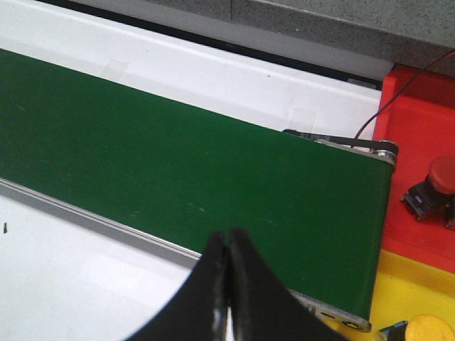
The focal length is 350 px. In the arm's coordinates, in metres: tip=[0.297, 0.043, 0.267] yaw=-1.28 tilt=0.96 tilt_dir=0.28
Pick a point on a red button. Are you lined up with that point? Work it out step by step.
Red button: pixel (441, 174)
Going straight down, the gripper lands: below the image
Gap right in the image ≈ 0.198 m
Gap up in the image ≈ 0.136 m
Image right, in the arm's axes = (cos(yaw), sin(yaw)) = (cos(-1.28), sin(-1.28)) = (0.287, -0.958)
Image up, in the arm's axes = (-sin(yaw), cos(yaw)) = (0.958, 0.287)
Move = gap right × image right + gap up × image up = 0.198 × (0.287, -0.958) + 0.136 × (0.958, 0.287) = (0.187, -0.151) m
Target = tip + move = (0.297, 0.043) + (0.187, -0.151) = (0.484, -0.108) m
Length of the move = √(0.187² + (-0.151)²) = 0.240 m
Lined up (within 0.02 m)? 0.240 ≥ 0.02, so no
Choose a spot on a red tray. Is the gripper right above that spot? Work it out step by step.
Red tray: pixel (419, 121)
Going straight down, the gripper lands: below the image
Gap right in the image ≈ 0.247 m
Gap up in the image ≈ 0.259 m
Image right, in the arm's axes = (cos(yaw), sin(yaw)) = (cos(-1.28), sin(-1.28)) = (0.287, -0.958)
Image up, in the arm's axes = (-sin(yaw), cos(yaw)) = (0.958, 0.287)
Move = gap right × image right + gap up × image up = 0.247 × (0.287, -0.958) + 0.259 × (0.958, 0.287) = (0.319, -0.162) m
Target = tip + move = (0.297, 0.043) + (0.319, -0.162) = (0.616, -0.119) m
Length of the move = √(0.319² + (-0.162)²) = 0.358 m
Lined up (within 0.02 m)? 0.358 ≥ 0.02, so no
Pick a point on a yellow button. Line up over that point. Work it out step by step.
Yellow button: pixel (424, 327)
Going straight down, the gripper lands: below the image
Gap right in the image ≈ 0.144 m
Gap up in the image ≈ 0.006 m
Image right, in the arm's axes = (cos(yaw), sin(yaw)) = (cos(-1.28), sin(-1.28)) = (0.287, -0.958)
Image up, in the arm's axes = (-sin(yaw), cos(yaw)) = (0.958, 0.287)
Move = gap right × image right + gap up × image up = 0.144 × (0.287, -0.958) + 0.006 × (0.958, 0.287) = (0.047, -0.136) m
Target = tip + move = (0.297, 0.043) + (0.047, -0.136) = (0.344, -0.093) m
Length of the move = √(0.047² + (-0.136)²) = 0.144 m
Already lined up (within 0.02 m)? 0.144 ≥ 0.02, so no
